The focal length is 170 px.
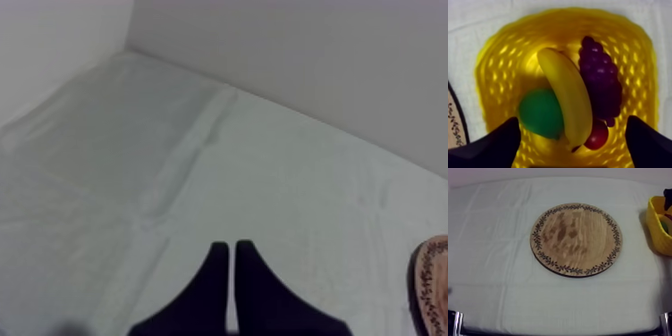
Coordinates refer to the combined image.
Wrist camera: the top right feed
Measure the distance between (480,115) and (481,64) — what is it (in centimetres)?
14.6

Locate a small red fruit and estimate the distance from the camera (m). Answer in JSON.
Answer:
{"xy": [598, 136], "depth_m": 0.222}

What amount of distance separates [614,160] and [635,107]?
8.6 cm

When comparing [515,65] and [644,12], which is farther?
[644,12]

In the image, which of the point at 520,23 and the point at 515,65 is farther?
the point at 515,65

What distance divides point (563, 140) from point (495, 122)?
10.3 centimetres

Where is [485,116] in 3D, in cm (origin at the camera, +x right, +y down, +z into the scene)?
(-7.1, 3.1, 15.2)

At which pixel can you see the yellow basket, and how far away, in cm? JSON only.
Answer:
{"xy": [496, 67], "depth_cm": 17.2}

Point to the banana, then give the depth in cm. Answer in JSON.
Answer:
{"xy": [567, 98], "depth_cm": 19.0}

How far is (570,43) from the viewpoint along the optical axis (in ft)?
0.760

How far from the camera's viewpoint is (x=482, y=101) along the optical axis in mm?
151

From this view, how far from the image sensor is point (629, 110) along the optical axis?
215 millimetres

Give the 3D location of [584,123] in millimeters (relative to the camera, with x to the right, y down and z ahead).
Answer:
(28, 45, 195)

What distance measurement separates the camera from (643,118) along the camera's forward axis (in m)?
0.188

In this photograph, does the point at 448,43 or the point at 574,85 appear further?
the point at 448,43

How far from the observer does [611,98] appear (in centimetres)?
20.5

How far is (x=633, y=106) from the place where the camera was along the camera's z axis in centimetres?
20.6

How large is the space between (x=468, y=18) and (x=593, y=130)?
26.0 centimetres

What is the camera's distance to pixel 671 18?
0.770 feet

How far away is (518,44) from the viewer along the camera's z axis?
183 millimetres

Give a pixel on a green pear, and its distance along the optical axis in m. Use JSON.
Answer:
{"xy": [539, 112], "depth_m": 0.202}
